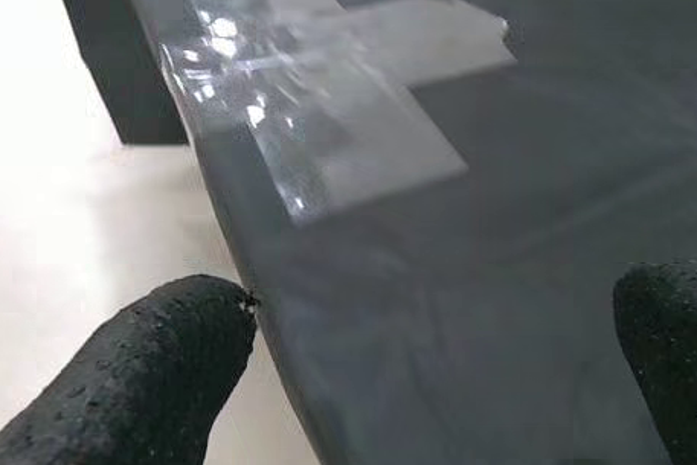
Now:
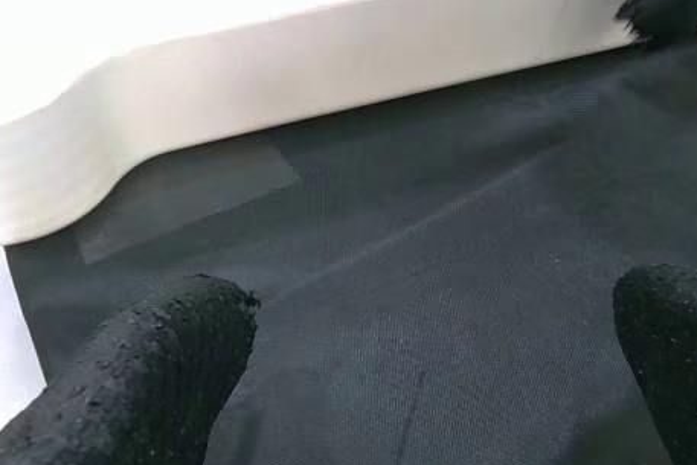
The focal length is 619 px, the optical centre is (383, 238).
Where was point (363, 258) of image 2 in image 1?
[538, 248]
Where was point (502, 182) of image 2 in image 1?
[662, 193]
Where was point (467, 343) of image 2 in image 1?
hidden
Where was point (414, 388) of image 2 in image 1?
[588, 362]
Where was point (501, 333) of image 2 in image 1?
hidden
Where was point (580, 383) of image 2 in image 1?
out of view
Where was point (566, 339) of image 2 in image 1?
out of view
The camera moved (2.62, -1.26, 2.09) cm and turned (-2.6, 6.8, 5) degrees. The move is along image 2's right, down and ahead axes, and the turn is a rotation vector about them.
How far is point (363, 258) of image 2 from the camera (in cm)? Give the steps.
Match in image 1: (538, 248)
Lens distortion: small
With the camera's turn undone = (538, 248) rotated by (2.6, -6.8, -5) degrees = (461, 210)
Disparity in x = 461 - 363 = 98 px
Pixels from centre = 461 - 383 = 78 px
Depth = (focal length × move right - pixels from centre × move ahead) / disparity = (619 × 2.62 - 78 × 2.09) / 98 = (1621.78 - 163.02) / 98 = 1458.76 / 98 = 14.9 cm
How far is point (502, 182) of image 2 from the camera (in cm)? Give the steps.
Match in image 1: (662, 193)
Lens distortion: small
With the camera's turn undone = (662, 193) rotated by (2.6, -6.8, -5) degrees = (573, 147)
Disparity in x = 573 - 502 = 71 px
Pixels from centre = 573 - 383 = 190 px
Depth = (focal length × move right - pixels from centre × move ahead) / disparity = (619 × 2.62 - 190 × 2.09) / 71 = (1621.78 - 397.1) / 71 = 1224.68 / 71 = 17.2 cm
